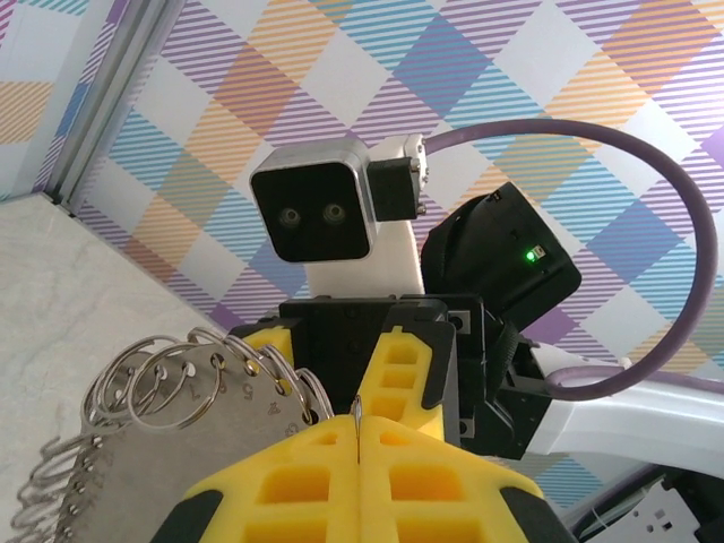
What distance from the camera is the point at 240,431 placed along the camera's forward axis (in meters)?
0.121

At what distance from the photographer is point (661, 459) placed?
0.292 m

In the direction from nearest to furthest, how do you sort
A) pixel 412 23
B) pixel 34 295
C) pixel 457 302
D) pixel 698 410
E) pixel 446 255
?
pixel 457 302 < pixel 446 255 < pixel 698 410 < pixel 34 295 < pixel 412 23

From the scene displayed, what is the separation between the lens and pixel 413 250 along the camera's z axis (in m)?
0.183

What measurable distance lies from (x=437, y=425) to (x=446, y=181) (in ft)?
1.737

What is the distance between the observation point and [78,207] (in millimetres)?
705

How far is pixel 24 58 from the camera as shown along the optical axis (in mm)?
474

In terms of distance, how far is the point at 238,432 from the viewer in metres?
0.121

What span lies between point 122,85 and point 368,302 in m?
0.599

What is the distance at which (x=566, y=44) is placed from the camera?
0.527 meters

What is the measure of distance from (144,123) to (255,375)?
635mm

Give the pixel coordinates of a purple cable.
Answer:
(704, 235)

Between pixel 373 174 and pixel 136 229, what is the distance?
65.5 centimetres

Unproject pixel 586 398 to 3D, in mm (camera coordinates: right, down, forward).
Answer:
(133, 72, 254)

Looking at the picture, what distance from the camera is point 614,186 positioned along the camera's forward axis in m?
0.580

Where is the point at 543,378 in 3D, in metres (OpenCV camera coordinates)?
(0.119, 0.067, 0.279)

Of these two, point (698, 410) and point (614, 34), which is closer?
point (698, 410)

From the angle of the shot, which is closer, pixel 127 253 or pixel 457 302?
pixel 457 302
